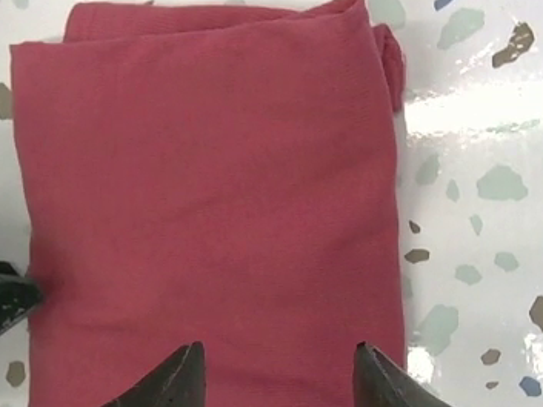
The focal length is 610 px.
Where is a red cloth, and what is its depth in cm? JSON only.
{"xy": [206, 151], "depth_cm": 25.8}
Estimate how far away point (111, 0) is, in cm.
28.5
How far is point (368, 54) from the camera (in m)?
0.23
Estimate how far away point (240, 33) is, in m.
0.24
